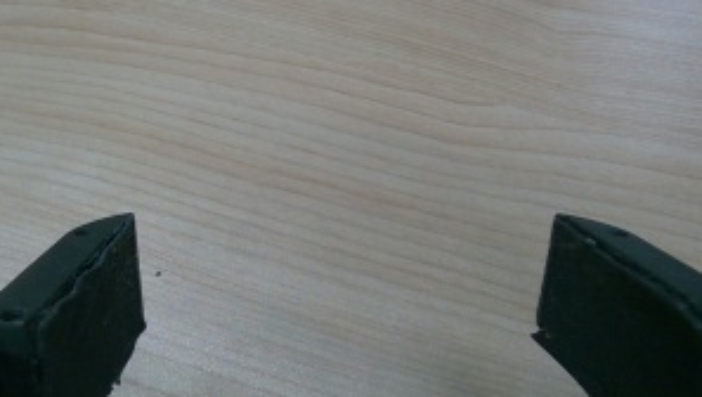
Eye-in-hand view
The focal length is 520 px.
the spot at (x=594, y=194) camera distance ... 6.2 in
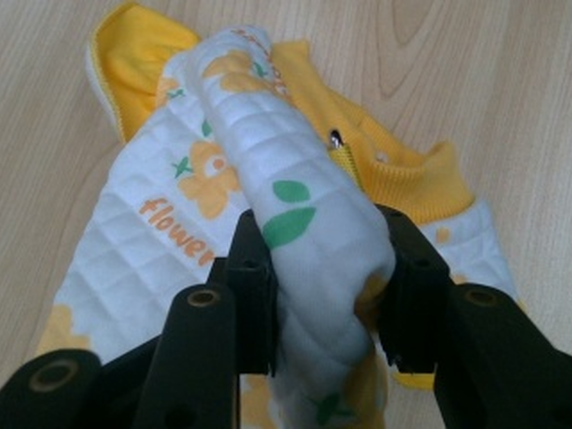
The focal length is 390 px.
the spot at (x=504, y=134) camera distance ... 7.2 in
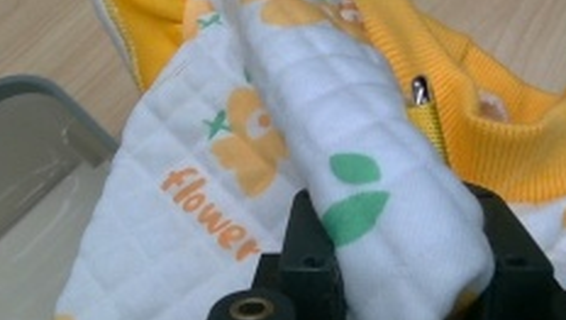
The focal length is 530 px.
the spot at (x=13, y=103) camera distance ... 12.2 in
